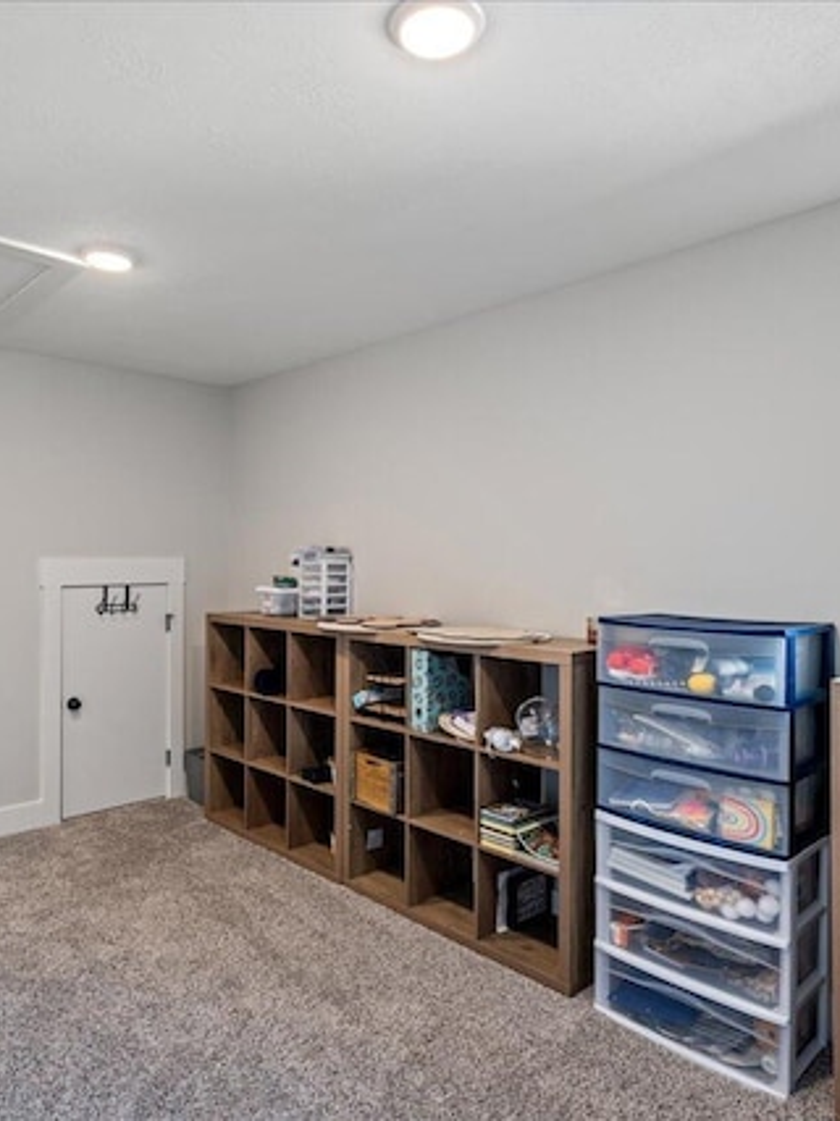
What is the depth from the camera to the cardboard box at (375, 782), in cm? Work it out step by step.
Edge pixels: (378, 754), (378, 811)
Physical span across the view ≈ 22.1 cm
Apparent span = 811 - 754 = 57 px
Focal length ≈ 800 px
Depth = focal length × physical span / apparent span = 800 × 22.1 / 57 = 310.2 cm
